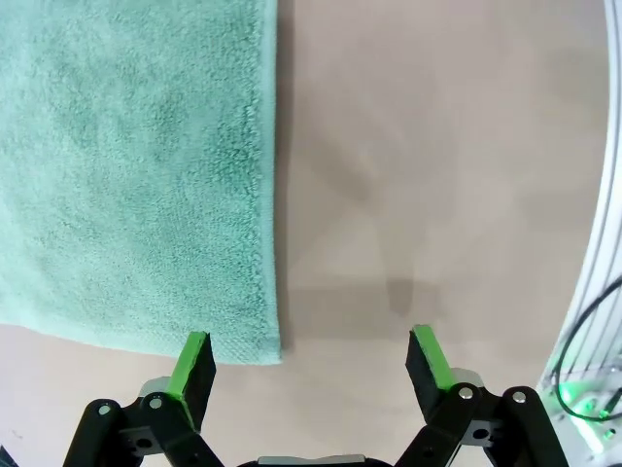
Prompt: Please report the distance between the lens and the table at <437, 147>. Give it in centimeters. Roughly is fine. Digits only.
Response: 13

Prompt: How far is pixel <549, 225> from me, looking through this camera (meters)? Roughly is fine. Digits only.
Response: 0.13

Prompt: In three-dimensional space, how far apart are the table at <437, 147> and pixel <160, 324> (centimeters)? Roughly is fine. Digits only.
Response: 16

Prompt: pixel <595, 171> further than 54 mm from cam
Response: yes

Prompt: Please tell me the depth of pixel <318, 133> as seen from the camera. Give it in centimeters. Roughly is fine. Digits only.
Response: 13

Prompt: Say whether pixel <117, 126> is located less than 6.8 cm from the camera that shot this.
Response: no

